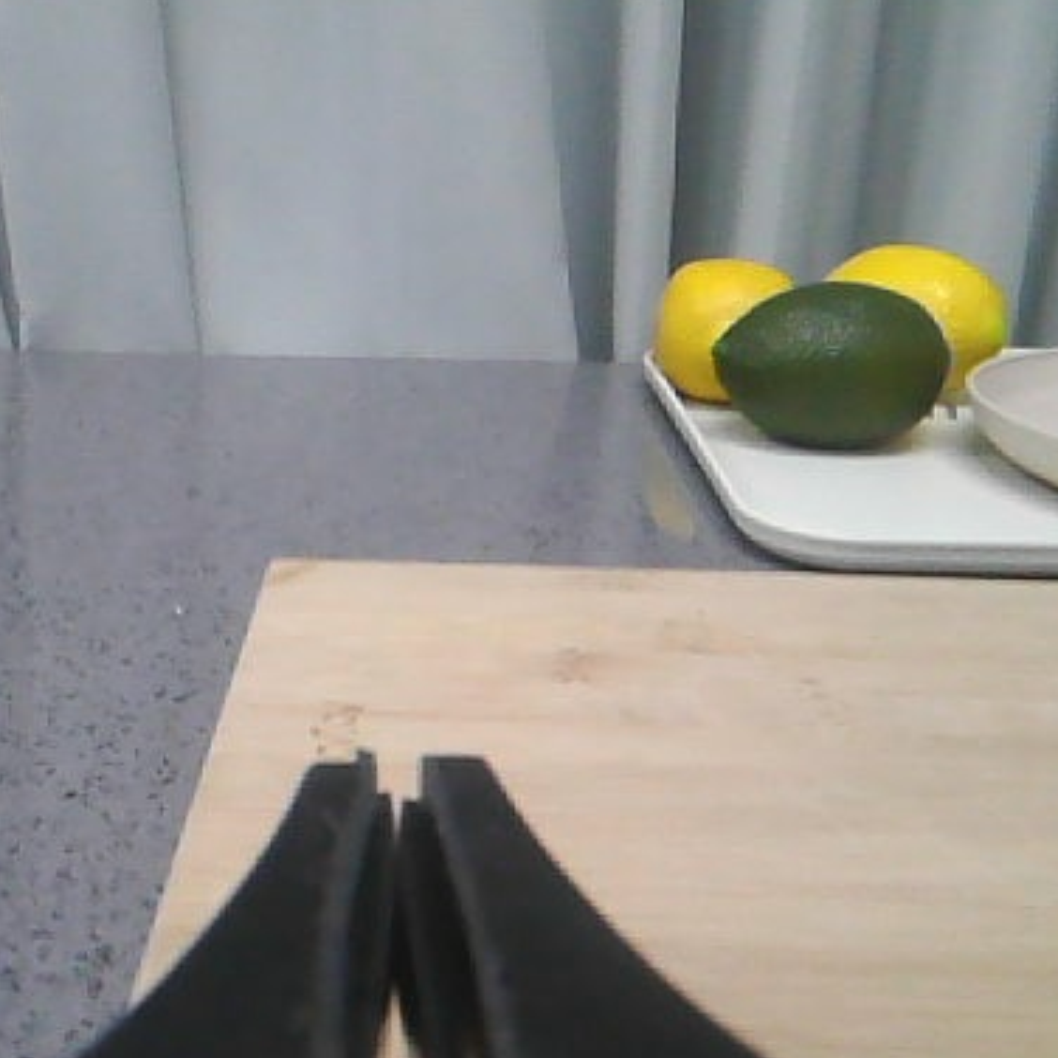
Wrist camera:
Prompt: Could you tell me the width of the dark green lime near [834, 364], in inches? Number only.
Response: 3.3

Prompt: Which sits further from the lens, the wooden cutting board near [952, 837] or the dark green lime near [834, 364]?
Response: dark green lime

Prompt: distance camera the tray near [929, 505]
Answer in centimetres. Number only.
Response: 48.6

